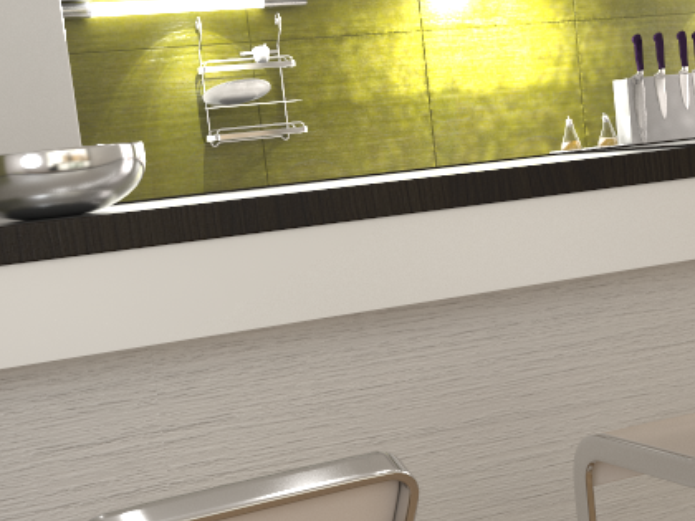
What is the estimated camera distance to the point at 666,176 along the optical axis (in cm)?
250

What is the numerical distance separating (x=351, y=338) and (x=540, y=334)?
370 mm

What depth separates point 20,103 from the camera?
135 inches

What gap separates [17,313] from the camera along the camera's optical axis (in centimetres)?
210

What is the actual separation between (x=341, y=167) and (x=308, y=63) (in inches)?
11.9

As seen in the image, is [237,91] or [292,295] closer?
[292,295]

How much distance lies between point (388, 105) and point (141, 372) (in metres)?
2.05

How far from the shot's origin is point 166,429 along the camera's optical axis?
7.86ft

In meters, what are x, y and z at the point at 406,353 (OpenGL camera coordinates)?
(0.10, -0.16, -2.55)

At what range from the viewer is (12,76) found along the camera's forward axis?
3426 mm

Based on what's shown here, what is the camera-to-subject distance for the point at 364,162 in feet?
14.0

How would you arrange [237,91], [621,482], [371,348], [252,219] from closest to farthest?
[252,219]
[371,348]
[621,482]
[237,91]

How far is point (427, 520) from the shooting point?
2578 millimetres

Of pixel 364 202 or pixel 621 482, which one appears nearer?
pixel 364 202

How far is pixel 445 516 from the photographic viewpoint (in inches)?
102

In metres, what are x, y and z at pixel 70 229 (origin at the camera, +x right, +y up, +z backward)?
(-0.39, 0.04, -2.12)

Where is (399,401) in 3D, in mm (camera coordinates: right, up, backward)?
(91, -245, -2551)

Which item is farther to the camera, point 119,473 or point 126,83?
point 126,83

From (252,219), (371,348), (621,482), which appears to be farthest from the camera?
(621,482)

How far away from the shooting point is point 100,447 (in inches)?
92.8

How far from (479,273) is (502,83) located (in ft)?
6.99

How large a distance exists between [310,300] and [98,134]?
1.85 meters

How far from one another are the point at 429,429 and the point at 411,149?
1.84 metres
